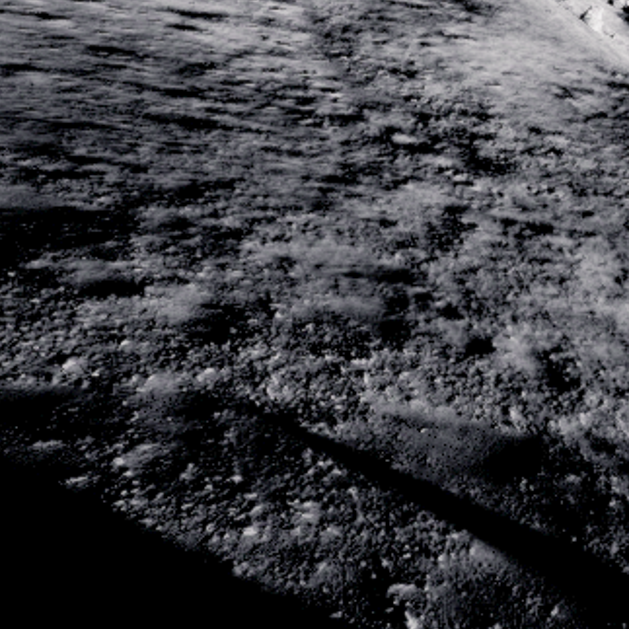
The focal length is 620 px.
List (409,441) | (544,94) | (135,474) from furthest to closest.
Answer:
(544,94) > (409,441) > (135,474)

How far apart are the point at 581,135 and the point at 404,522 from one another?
2368cm

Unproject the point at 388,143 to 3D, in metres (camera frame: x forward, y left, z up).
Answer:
(16.83, -2.01, 4.29)

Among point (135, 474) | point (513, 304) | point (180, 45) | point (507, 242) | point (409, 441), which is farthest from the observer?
point (180, 45)

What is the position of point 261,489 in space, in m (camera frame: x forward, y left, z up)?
(3.98, 0.33, -1.14)

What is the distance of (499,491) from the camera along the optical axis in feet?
15.2

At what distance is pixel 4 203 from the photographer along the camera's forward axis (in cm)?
789

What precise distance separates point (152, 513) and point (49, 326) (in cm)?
251

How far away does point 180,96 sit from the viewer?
15004 mm

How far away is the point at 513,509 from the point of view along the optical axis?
4.41 meters

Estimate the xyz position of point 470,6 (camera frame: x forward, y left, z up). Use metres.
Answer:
(40.84, -9.88, 18.62)

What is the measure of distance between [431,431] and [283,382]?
4.57 ft

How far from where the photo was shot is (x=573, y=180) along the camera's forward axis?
19066 mm

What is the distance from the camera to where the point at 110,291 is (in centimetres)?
634

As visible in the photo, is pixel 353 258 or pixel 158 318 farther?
pixel 353 258

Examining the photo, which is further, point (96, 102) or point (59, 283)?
point (96, 102)

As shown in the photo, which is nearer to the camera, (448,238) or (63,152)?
(63,152)

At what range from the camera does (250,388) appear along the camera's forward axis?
5.36m

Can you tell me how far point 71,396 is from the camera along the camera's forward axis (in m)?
4.65

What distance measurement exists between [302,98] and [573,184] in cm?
825

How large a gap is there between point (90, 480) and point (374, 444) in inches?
84.8

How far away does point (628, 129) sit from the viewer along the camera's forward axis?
2631 centimetres

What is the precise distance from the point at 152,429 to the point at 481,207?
11.4m
